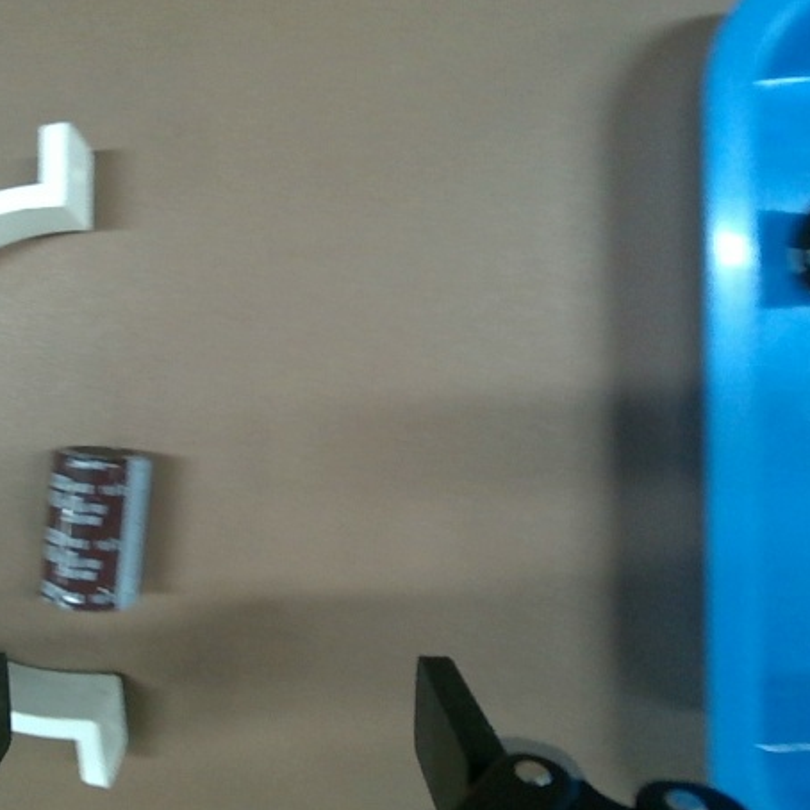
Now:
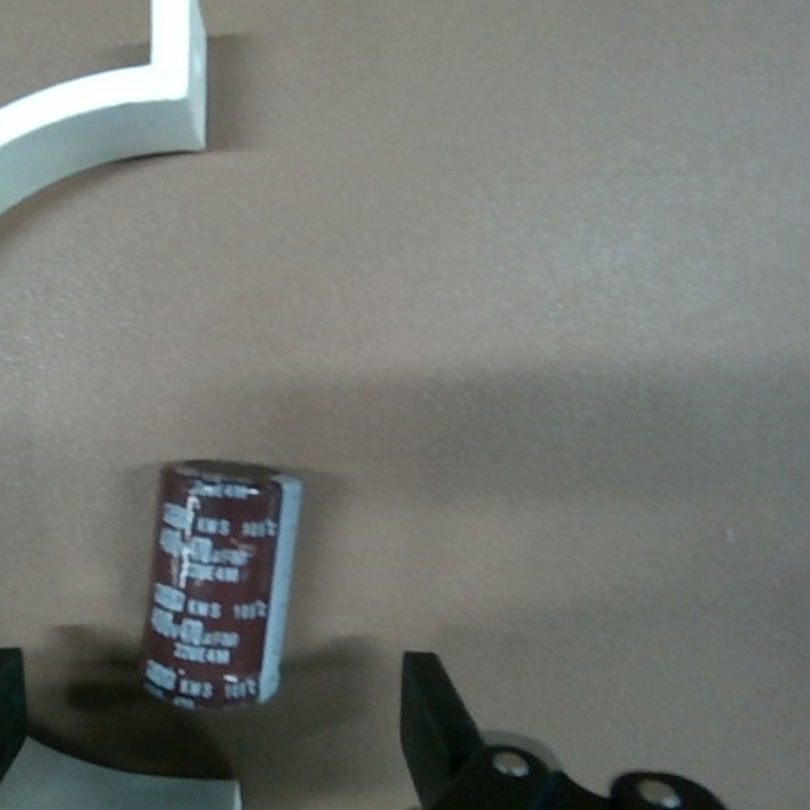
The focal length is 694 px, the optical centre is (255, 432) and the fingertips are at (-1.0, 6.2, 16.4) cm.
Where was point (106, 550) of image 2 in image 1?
[24, 509]
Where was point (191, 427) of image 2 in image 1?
[83, 423]
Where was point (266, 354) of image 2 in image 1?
[136, 372]
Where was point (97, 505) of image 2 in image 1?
[18, 478]
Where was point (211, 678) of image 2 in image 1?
[83, 590]
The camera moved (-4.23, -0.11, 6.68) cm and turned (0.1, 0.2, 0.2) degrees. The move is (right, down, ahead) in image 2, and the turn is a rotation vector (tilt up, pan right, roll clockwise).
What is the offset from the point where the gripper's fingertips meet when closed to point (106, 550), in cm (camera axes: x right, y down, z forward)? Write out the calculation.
Same point in image 1: (24, 509)
Lens distortion: small
Without the rotation = (24, 509) rotated by (-0.1, -0.2, -0.2) degrees = (22, 511)
Parallax in x = 22 − 106 = -84 px
Pixels from centre = 22 − 255 = -233 px
Depth = (focal length × move right − pixels from centre × move ahead) ÷ parallax = (694 × (-4.23) − (-233) × 6.68) ÷ (-84) = (-2935.62 − (-1556.44)) ÷ (-84) = -1379.18 ÷ (-84) = 16.4 cm
Right of the camera = (x − centre x) × depth ÷ focal length = (106 − 255) × 16.4 ÷ 694 = -3.5 cm
Down from the camera = (y − centre y) × depth ÷ focal length = (550 − 432) × 16.4 ÷ 694 = 2.8 cm
From the fingertips = (right, down, depth) − fingertips = (-3.5, 2.8, 16.4) − (-1.0, 6.2, 16.4) = (-2.5, -3.4, 0.0) cm
Would closing now pinch that exact spot? no
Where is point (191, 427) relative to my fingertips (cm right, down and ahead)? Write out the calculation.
Same point in image 1: (83, 423)
Lens distortion: small
Without the rotation = (83, 423) rotated by (-0.1, -0.2, -0.2) degrees = (80, 425)
Parallax in x = 80 − 191 = -111 px
Pixels from centre = 80 − 255 = -175 px
Depth = (focal length × move right − pixels from centre × move ahead) ÷ parallax = (694 × (-4.23) − (-175) × 6.68) ÷ (-111) = (-2935.62 − (-1169)) ÷ (-111) = -1766.62 ÷ (-111) = 15.9 cm
Right of the camera = (x − centre x) × depth ÷ focal length = (191 − 255) × 15.9 ÷ 694 = -1.5 cm
Down from the camera = (y − centre y) × depth ÷ focal length = (427 − 432) × 15.9 ÷ 694 = -0.1 cm
From the fingertips = (right, down, depth) − fingertips = (-1.5, -0.1, 15.9) − (-1.0, 6.2, 16.4) = (-0.5, -6.3, -0.5) cm
Would closing now pinch that exact spot? no
